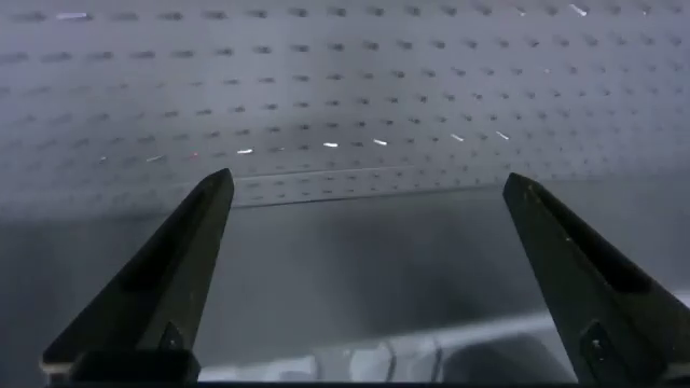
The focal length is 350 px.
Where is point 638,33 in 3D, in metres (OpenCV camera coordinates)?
(0.250, -0.140, 0.292)

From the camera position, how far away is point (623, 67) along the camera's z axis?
1.035ft

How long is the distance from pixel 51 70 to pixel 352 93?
0.222m

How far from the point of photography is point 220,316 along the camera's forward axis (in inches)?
12.49

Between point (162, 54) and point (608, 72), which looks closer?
point (162, 54)

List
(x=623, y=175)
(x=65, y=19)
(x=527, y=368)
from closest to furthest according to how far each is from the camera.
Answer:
(x=65, y=19) → (x=527, y=368) → (x=623, y=175)

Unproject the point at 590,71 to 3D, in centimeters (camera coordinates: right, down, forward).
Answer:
(22.6, -11.6, 31.5)

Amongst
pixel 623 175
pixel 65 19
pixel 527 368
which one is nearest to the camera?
pixel 65 19

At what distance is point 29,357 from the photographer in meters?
0.292

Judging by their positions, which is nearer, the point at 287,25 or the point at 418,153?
the point at 287,25

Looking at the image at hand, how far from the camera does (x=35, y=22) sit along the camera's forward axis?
0.228m

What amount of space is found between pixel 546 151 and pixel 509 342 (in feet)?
0.693

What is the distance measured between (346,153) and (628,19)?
25.8 cm

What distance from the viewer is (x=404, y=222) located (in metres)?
0.385

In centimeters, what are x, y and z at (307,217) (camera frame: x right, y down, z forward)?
(-3.7, 1.9, 38.2)

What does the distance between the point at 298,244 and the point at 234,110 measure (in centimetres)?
14.6

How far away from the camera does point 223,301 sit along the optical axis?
325 millimetres

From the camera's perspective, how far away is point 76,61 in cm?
24.9

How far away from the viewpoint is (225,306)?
323mm

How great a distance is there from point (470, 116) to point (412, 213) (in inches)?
4.70

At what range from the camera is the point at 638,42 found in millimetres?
298

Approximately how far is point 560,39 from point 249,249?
33.7 cm

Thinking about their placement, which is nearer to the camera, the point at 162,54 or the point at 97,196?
the point at 162,54
